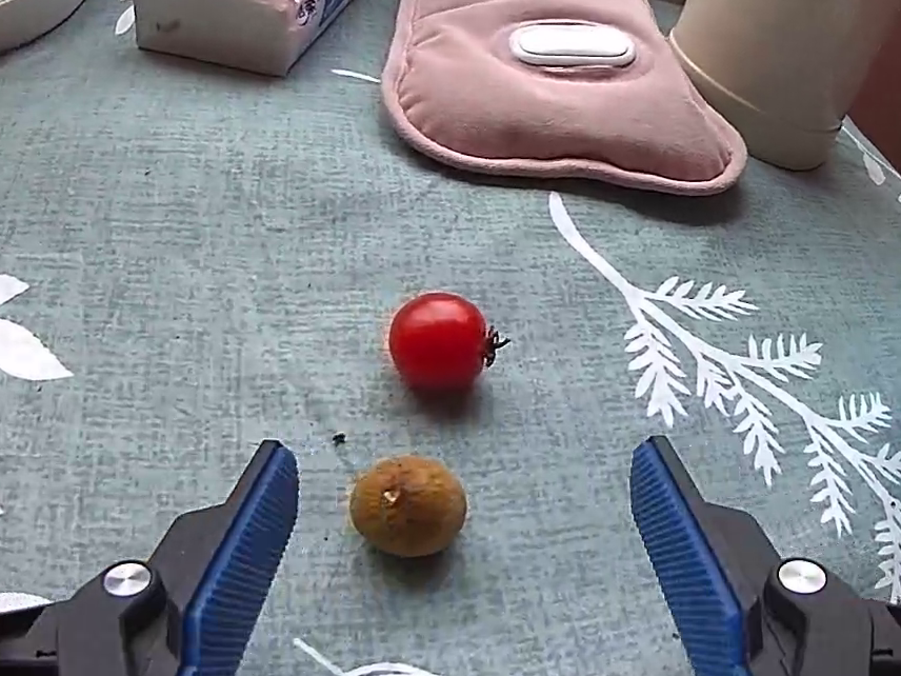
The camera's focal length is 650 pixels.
Prompt: camera frame: the location of the small brown fruit at x=408, y=501 relative to the red tomato at x=444, y=340, as left/right, up/down, forward/back distances? Give it in inches.
Response: left: 0.3 inches, then down: 1.4 inches, then back: 1.4 inches

Prompt: Does the small brown fruit at x=408, y=501 come in narrower than 0.5 inches? Answer yes or no.
Response: no

Prompt: If the fingers spread to 2 inches, is the red tomato at x=444, y=340 narrow enough for them? Answer yes or no.
Response: yes

